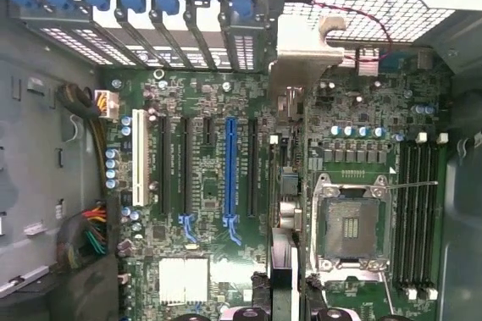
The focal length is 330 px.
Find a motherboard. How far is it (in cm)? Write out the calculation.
Location: (213, 168)
Edges: (120, 201), (443, 191)
Span in the image = √((443 - 120)² + (201 - 191)²) = 323 px
Real span ≈ 30.6 cm
Depth = focal length · real span / span in the image = 330 · 30.6 / 323 = 31.3 cm
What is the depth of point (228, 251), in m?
0.317
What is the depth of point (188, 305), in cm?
31.7
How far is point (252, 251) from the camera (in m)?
0.318
